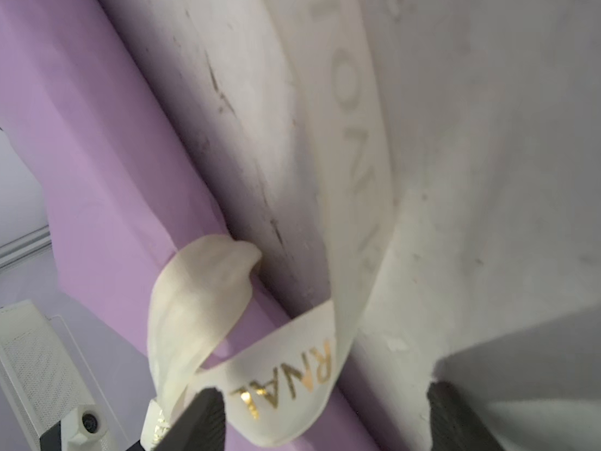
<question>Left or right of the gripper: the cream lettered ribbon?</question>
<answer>Left</answer>
